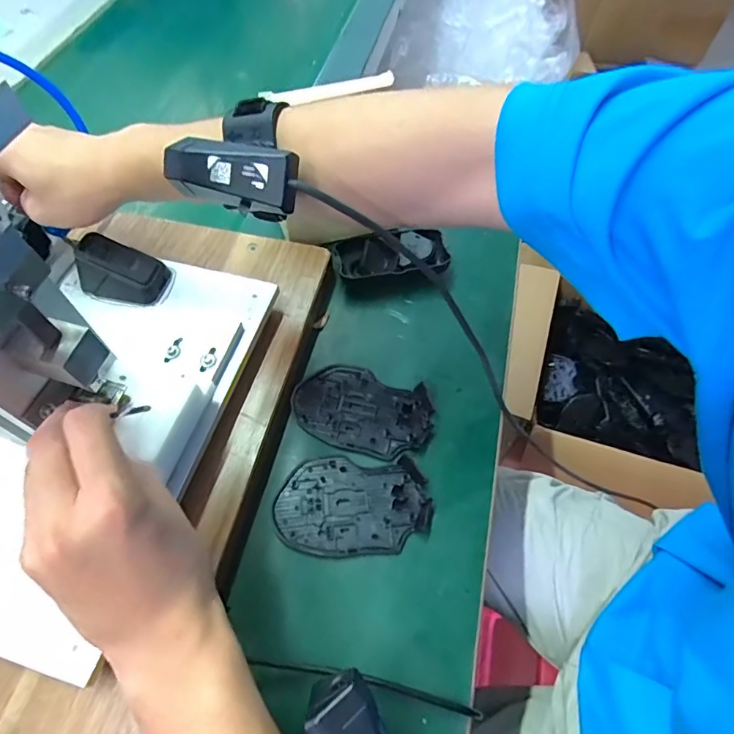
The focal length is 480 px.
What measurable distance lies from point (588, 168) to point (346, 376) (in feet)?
0.832

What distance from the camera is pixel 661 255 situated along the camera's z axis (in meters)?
0.230

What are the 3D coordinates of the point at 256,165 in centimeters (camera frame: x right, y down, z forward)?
(-6.0, -11.0, 26.1)

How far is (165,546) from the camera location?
9.13 inches

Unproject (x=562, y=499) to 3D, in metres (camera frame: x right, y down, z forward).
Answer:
(0.221, 0.151, 0.544)

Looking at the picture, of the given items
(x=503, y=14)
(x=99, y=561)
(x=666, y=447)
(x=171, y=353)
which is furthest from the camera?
(x=503, y=14)

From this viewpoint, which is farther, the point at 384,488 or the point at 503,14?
the point at 503,14

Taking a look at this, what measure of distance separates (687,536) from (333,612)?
14.18 inches

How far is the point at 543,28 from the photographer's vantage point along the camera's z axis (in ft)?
3.862

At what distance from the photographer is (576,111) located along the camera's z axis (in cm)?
23.7

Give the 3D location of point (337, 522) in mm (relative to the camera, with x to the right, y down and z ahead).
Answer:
(-22, 118, 364)

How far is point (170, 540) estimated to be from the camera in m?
0.235

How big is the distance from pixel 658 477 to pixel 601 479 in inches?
3.33

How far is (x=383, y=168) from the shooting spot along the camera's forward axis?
27.8cm

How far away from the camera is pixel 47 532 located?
0.671 ft

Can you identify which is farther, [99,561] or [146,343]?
[146,343]

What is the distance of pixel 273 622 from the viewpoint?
0.338 meters

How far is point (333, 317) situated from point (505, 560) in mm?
322

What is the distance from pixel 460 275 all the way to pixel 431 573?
0.278 metres

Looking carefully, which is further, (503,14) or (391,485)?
(503,14)

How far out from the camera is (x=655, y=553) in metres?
0.472

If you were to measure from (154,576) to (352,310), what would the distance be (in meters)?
0.301

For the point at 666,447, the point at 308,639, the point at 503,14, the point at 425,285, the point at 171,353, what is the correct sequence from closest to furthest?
the point at 308,639 < the point at 171,353 < the point at 425,285 < the point at 666,447 < the point at 503,14
